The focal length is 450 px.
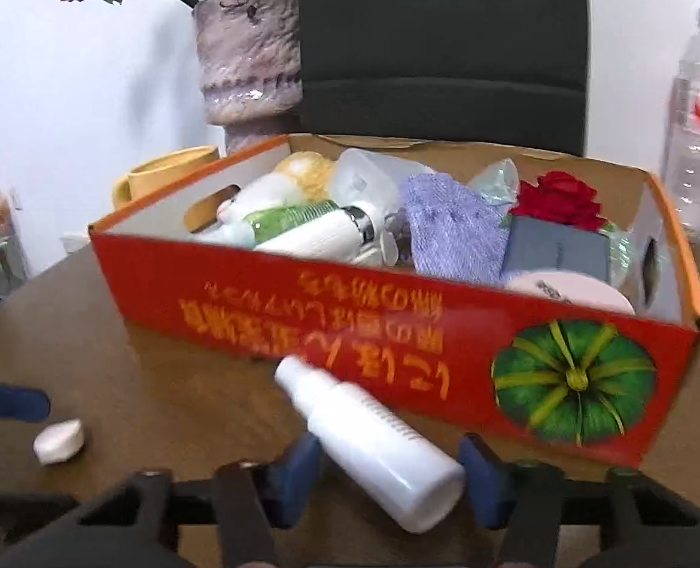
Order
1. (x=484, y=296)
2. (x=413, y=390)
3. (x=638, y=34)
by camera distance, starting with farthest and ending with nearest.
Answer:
(x=638, y=34) > (x=413, y=390) > (x=484, y=296)

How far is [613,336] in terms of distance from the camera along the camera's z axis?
0.118m

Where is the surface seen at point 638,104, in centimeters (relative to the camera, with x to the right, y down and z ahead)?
(26.9, -18.4, 34.0)

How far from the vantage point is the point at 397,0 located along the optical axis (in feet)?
1.012

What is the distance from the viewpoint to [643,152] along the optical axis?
1.179 feet

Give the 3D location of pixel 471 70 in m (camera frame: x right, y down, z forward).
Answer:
(0.089, -0.168, 0.308)

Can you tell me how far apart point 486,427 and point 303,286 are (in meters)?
0.092

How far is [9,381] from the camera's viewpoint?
237mm

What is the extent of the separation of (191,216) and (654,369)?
31.5 centimetres

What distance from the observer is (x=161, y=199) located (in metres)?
0.304

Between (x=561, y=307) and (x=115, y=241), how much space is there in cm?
22.8

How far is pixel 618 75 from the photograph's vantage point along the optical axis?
33.7cm

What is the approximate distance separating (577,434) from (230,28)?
1.488 feet

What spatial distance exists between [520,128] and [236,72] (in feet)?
0.922

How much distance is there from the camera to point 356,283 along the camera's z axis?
15.9cm

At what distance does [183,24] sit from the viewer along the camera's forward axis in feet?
1.848

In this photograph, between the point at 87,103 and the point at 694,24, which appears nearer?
the point at 694,24

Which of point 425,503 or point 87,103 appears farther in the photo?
point 87,103

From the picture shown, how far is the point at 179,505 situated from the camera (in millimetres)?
81

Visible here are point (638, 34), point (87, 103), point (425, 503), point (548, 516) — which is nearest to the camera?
point (548, 516)

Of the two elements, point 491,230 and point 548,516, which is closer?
point 548,516

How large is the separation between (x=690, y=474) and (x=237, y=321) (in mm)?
216

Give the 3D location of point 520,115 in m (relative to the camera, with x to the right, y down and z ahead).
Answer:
(0.125, -0.132, 0.305)
